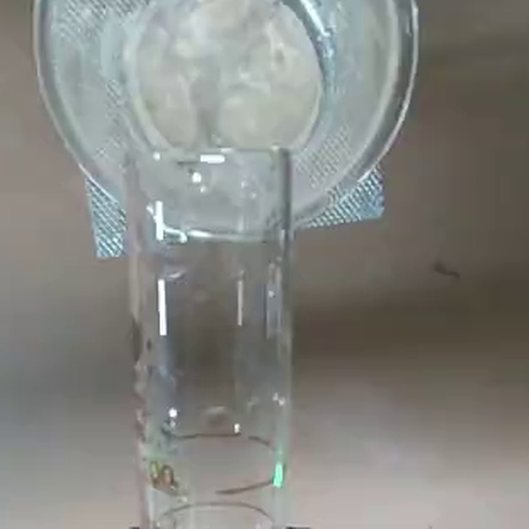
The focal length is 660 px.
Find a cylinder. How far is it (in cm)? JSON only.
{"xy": [208, 215], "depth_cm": 11.6}
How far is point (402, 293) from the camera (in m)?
0.434
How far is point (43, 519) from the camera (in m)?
0.475
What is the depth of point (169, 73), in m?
0.186
